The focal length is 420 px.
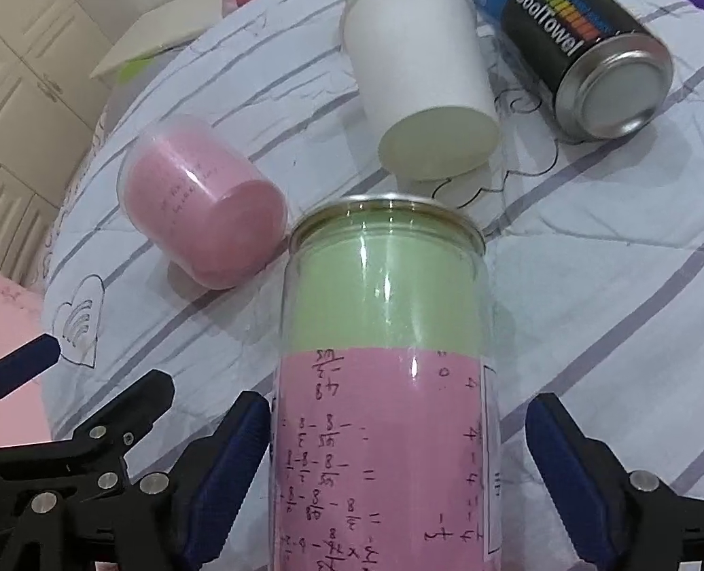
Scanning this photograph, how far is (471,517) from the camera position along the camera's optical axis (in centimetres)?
8.5

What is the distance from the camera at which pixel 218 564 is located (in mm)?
146

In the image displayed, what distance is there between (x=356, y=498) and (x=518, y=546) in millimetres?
74

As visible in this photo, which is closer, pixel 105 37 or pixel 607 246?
pixel 607 246

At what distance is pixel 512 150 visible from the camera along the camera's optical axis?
17.9 centimetres

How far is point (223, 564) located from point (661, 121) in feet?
0.956

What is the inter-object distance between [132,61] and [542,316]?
4.717 feet

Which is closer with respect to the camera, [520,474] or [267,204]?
[520,474]

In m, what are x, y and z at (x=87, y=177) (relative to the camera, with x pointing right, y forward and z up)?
(-0.241, 0.316, 0.096)

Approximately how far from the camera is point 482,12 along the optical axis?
0.192 meters

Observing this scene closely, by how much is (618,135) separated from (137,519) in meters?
0.221

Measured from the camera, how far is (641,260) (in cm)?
13.6

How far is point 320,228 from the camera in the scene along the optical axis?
4.78 inches

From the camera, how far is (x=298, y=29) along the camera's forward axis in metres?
0.291

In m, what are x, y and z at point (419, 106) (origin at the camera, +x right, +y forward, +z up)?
(0.024, 0.144, 0.066)

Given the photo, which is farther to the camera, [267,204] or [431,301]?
[267,204]

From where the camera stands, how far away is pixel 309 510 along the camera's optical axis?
8.7cm
